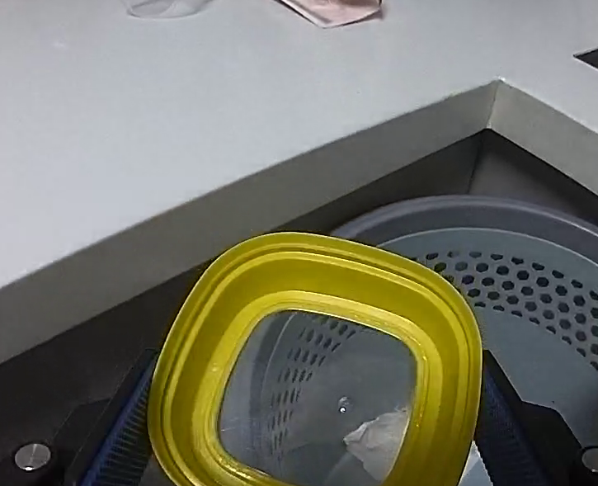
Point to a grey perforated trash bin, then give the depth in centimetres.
x=564, y=285, 30.2 cm
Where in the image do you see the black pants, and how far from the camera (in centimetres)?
I can't tell, because I don't see any black pants.
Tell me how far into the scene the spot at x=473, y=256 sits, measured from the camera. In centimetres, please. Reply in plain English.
Somewhere near 31.7 cm.
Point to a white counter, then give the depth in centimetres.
x=68, y=136, 23.2 cm
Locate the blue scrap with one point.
No blue scrap in view, so I can't say.
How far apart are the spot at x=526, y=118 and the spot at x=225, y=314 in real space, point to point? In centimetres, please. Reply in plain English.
approx 23.9 cm
